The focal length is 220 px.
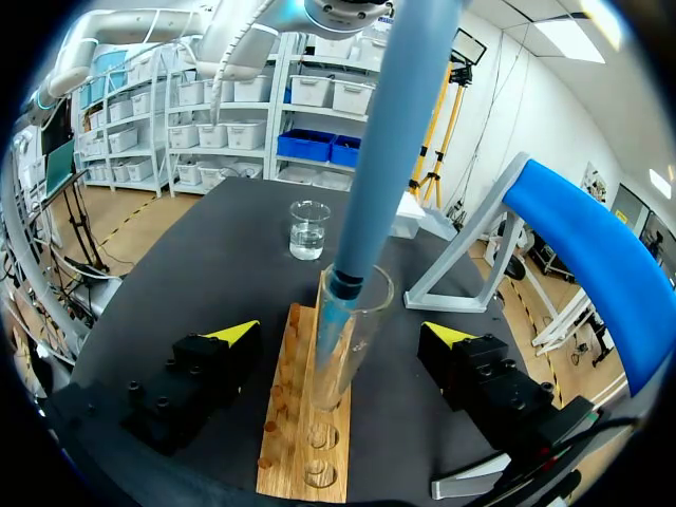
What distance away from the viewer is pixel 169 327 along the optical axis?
0.212 m

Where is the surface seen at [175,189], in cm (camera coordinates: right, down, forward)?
(-176.3, -60.2, 181.8)

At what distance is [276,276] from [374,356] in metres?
0.187

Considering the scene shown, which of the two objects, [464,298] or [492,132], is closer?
[464,298]

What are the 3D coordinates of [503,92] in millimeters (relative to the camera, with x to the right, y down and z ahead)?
(1793, -1719, 1533)

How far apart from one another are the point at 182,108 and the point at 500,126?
10.762 ft

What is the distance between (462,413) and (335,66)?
2049 millimetres

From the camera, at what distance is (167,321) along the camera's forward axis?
21.8cm

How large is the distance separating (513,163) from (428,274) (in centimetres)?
19.5

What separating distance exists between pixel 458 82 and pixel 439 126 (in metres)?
0.583

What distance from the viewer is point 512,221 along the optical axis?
23.5 cm

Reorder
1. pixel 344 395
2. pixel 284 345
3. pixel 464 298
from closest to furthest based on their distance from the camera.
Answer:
pixel 344 395 → pixel 284 345 → pixel 464 298

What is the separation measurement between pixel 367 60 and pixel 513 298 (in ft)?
7.822

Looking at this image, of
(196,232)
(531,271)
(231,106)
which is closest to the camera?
(196,232)

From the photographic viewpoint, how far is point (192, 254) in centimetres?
32.8

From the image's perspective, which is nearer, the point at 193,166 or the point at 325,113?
the point at 325,113

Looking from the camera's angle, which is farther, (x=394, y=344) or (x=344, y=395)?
(x=394, y=344)

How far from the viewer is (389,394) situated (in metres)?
0.211

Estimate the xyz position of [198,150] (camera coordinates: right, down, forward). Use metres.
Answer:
(-1.316, -0.874, 1.581)

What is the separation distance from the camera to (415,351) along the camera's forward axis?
0.868 ft

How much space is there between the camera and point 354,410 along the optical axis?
0.191 metres

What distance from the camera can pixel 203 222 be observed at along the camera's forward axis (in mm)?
404

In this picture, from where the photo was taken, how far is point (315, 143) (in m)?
1.504
